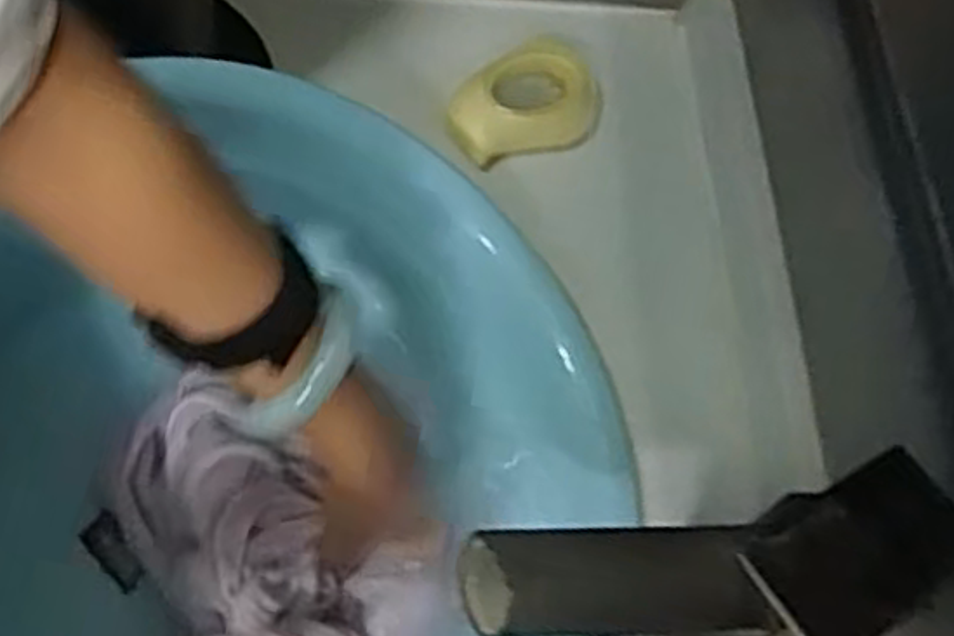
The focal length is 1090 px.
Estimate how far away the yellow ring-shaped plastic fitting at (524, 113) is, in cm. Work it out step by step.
Opposite edges: (446, 120), (597, 82)
Actual span ≈ 9.4 cm
Apparent span = sqrt((597 - 446)^2 + (120 - 82)^2) = 156 px
Distance = focal length * actual span / apparent span = 1090 * 9.4 / 156 = 65.7 cm
